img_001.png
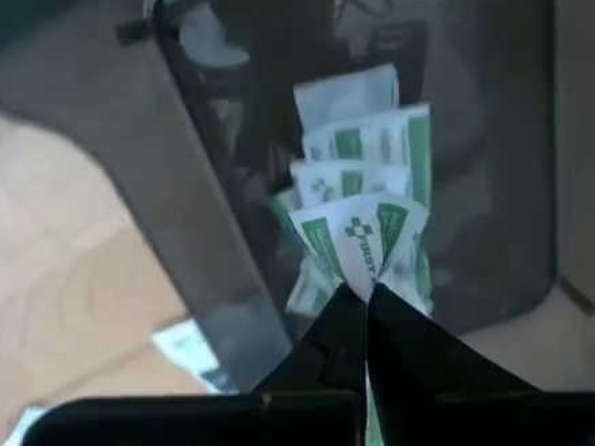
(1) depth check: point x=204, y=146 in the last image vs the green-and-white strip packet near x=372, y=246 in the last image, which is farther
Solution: point x=204, y=146 in the last image
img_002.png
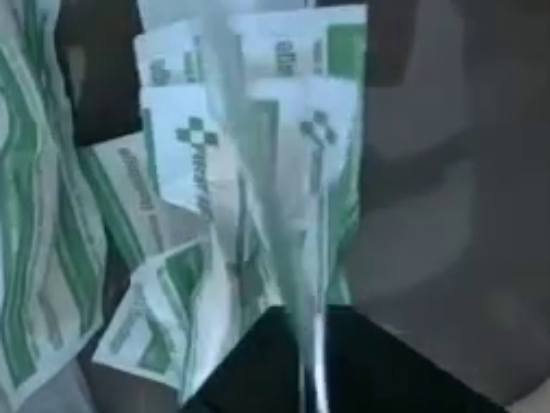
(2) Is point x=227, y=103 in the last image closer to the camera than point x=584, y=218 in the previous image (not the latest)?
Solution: yes
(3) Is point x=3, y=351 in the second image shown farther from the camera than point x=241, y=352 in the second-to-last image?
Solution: no
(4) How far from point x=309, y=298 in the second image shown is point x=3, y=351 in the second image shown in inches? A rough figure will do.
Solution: about 2 inches
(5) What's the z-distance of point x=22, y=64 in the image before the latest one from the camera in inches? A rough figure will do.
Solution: about 5 inches
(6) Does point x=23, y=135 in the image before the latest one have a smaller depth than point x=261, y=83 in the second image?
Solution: no
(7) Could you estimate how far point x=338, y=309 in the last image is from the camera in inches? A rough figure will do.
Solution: about 4 inches
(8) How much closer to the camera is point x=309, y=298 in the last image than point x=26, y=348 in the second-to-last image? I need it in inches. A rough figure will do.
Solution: 3 inches
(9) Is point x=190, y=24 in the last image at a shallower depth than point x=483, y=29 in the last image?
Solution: yes
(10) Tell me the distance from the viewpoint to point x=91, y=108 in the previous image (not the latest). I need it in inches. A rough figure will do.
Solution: about 6 inches
